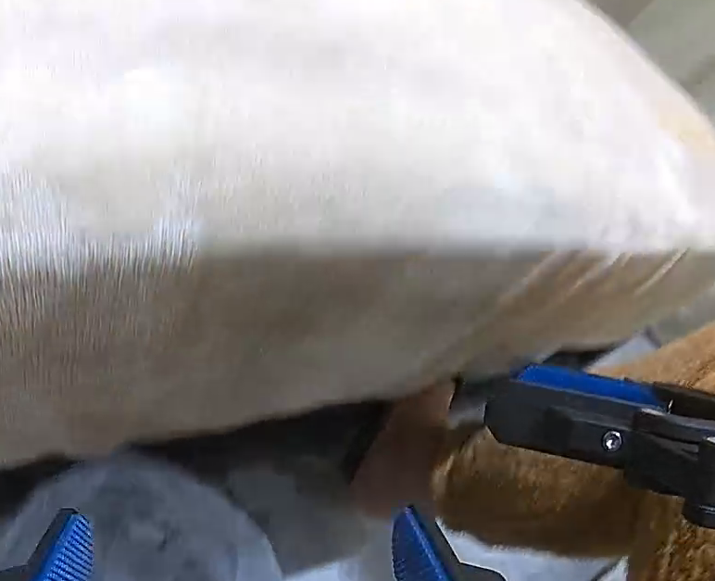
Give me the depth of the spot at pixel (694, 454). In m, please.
0.123 metres.
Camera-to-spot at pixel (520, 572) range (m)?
0.730 metres.
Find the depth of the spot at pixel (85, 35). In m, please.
0.163 metres.
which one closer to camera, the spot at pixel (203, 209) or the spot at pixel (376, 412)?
The spot at pixel (203, 209).
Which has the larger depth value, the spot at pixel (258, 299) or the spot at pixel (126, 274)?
The spot at pixel (258, 299).
